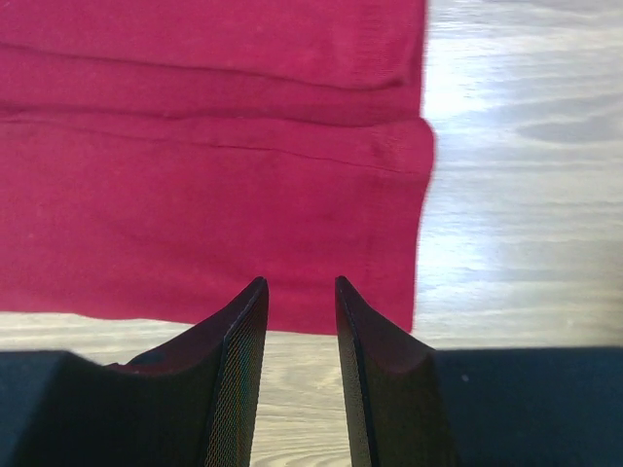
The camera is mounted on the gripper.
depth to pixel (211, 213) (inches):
8
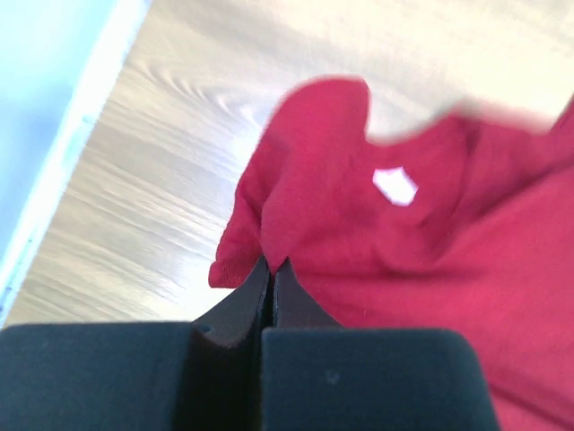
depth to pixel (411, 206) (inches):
11
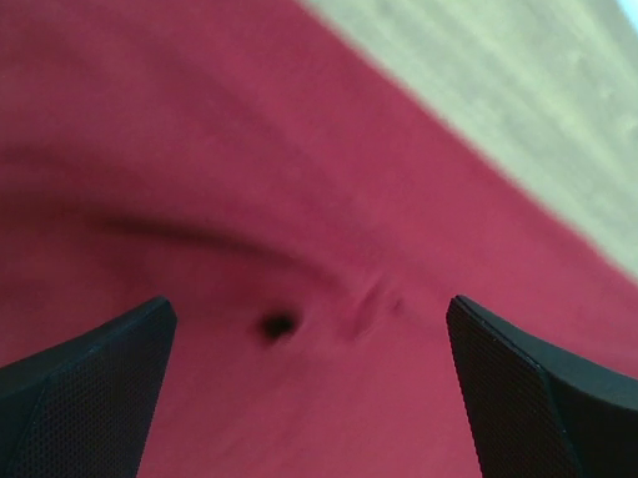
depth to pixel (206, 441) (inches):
9
